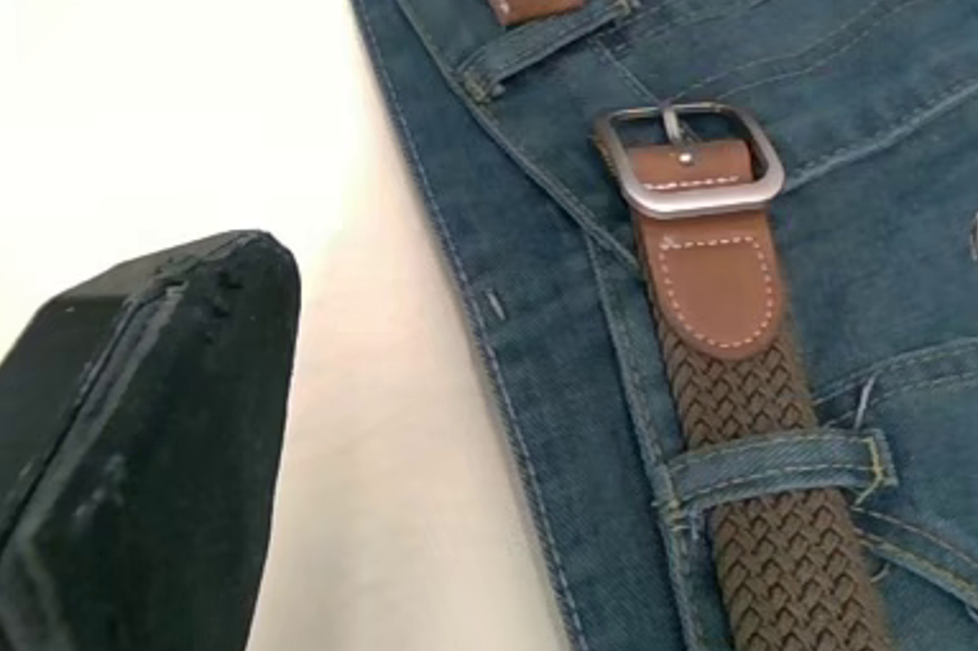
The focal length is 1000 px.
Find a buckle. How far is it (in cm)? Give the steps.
Pixel: (759, 190)
Endpoints: (611, 168), (774, 151)
Apparent span = √((774 - 611)² + (168 - 151)²) = 164 px
Physical span ≈ 4.0 cm
Distance = focal length · physical span / apparent span = 1000 · 4.0 / 164 = 24.4 cm
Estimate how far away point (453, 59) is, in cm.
28.4
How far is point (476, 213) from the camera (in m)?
0.261
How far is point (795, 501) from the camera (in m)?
0.196
